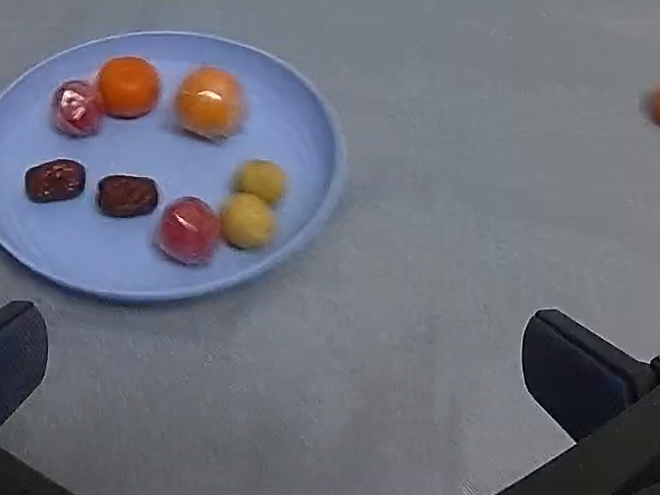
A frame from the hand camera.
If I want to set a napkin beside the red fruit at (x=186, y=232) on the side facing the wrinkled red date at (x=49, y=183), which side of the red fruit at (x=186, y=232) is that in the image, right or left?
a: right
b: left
b
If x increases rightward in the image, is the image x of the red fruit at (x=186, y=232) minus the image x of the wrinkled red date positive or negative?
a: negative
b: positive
b
